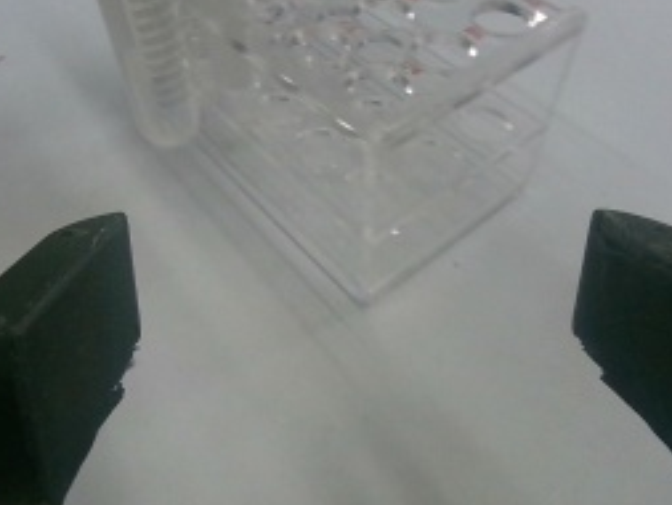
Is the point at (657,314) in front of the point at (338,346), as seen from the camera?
yes
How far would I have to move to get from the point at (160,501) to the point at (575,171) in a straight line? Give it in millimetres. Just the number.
183
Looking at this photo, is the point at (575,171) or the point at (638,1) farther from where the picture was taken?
point at (638,1)
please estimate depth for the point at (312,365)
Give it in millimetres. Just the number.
176
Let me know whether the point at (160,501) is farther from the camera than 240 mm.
no
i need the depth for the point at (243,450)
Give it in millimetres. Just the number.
161
